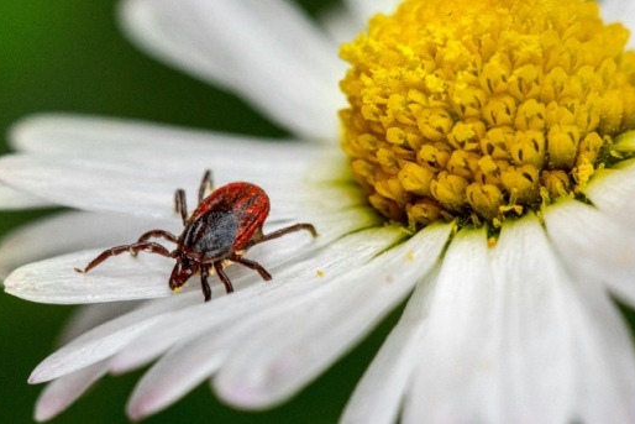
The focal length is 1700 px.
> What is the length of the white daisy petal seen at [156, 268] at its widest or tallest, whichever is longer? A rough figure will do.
10 mm.
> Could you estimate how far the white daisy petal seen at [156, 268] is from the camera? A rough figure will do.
47 mm.
